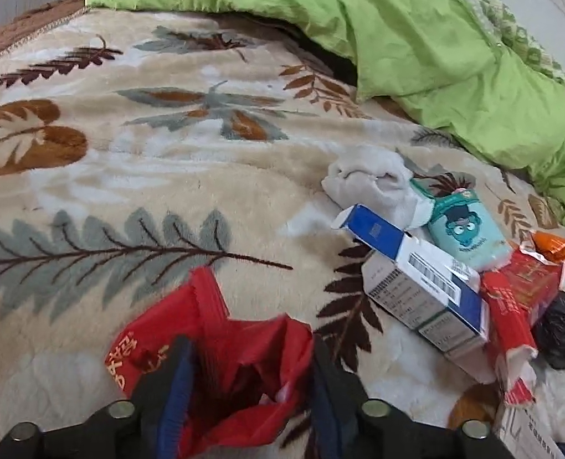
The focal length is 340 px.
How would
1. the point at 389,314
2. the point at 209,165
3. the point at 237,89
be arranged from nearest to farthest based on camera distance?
the point at 389,314
the point at 209,165
the point at 237,89

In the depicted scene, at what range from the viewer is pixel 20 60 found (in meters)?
0.26

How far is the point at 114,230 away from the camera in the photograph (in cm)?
16.0

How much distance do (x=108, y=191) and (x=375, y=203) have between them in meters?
0.16

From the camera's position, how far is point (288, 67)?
1.355 feet

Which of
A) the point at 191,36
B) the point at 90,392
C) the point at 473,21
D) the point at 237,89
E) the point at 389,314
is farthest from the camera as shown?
the point at 473,21

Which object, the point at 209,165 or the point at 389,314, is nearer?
the point at 389,314

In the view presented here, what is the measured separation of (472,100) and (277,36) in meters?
0.35

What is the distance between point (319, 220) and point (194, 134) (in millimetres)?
111

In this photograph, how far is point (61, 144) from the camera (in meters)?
0.19

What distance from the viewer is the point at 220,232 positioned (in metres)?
0.19

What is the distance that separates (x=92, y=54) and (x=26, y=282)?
29.6 centimetres

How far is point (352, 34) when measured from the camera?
1.279ft

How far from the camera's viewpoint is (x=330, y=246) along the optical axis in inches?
8.40

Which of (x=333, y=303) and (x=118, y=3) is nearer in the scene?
(x=333, y=303)

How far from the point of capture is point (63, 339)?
0.368ft

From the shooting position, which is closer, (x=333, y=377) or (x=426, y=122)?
(x=333, y=377)

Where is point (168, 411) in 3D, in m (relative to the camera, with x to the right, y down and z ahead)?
(-0.027, 0.044, 0.071)

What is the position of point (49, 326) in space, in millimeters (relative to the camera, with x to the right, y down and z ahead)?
(-96, 39, 113)

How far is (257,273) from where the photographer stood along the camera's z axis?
0.18 meters

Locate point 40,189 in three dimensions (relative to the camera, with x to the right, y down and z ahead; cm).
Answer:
(-13.6, -2.6, 15.8)

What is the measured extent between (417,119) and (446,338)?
16.58 inches

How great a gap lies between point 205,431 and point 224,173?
0.16m
